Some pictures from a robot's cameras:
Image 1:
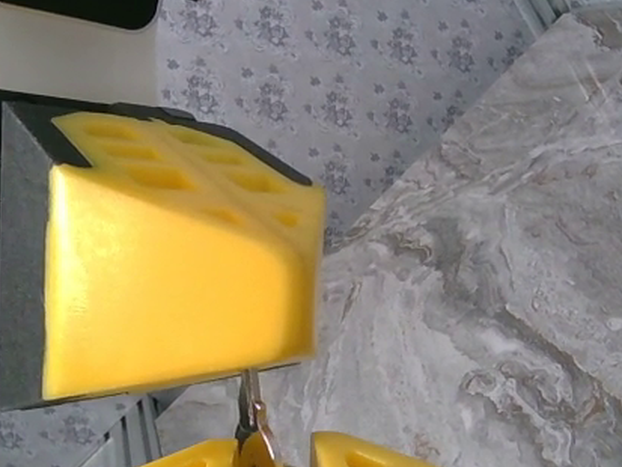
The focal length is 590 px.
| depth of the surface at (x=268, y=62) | 69.9cm |
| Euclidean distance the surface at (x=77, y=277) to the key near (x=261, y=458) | 3.8cm |
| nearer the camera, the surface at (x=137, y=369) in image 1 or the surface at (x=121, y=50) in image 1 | the surface at (x=137, y=369) in image 1 |
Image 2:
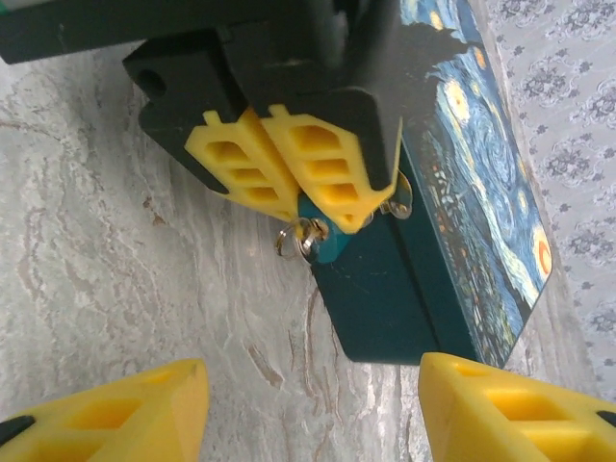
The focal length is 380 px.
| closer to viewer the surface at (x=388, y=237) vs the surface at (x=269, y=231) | the surface at (x=388, y=237) |
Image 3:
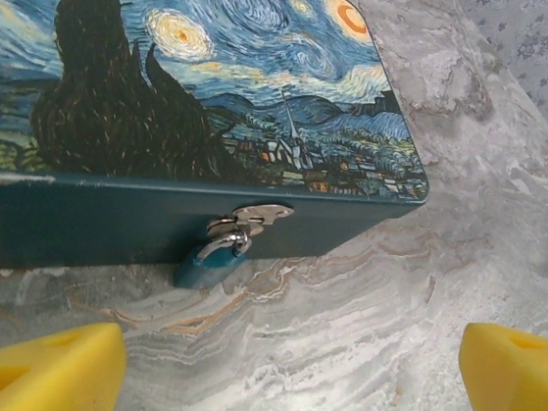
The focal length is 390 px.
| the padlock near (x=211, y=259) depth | 15.4cm |
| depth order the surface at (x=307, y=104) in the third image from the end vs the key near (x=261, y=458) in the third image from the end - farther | the surface at (x=307, y=104) in the third image from the end |
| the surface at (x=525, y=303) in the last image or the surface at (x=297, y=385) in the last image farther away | the surface at (x=525, y=303) in the last image |
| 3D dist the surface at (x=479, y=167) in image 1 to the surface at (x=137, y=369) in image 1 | 59.0cm |
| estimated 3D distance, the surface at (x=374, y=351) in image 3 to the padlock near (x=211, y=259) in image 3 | 11.6cm |
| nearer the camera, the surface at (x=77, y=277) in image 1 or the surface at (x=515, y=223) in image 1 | the surface at (x=77, y=277) in image 1 |
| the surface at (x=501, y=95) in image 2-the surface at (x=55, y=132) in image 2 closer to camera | the surface at (x=55, y=132) in image 2 |
